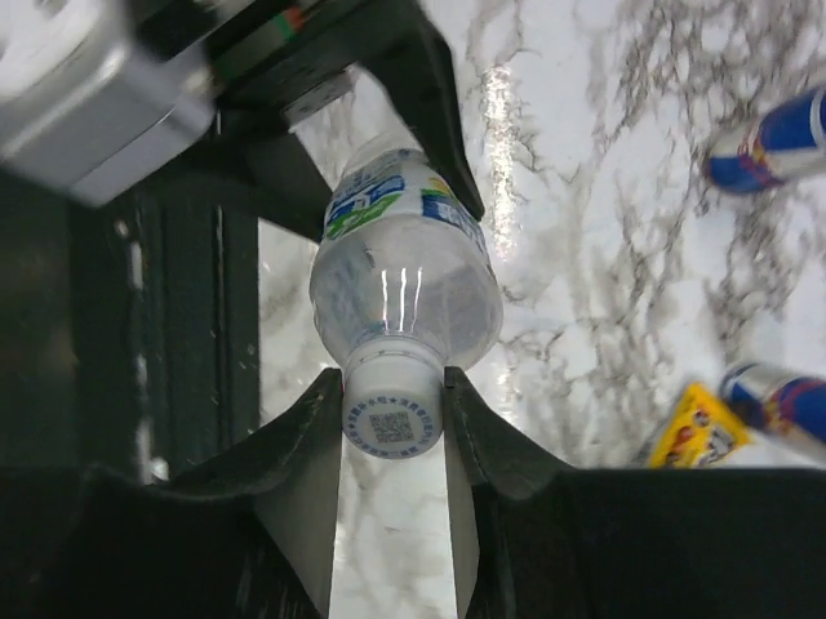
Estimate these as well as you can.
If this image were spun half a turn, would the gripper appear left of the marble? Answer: No
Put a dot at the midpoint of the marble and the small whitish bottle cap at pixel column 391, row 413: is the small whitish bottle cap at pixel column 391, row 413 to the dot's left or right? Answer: Left
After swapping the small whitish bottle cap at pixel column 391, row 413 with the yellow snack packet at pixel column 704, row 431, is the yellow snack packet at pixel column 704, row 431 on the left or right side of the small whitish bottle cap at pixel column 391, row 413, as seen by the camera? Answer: Left
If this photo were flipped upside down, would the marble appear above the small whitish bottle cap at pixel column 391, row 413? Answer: No
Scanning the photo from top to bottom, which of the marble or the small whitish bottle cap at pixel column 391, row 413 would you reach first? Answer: The marble
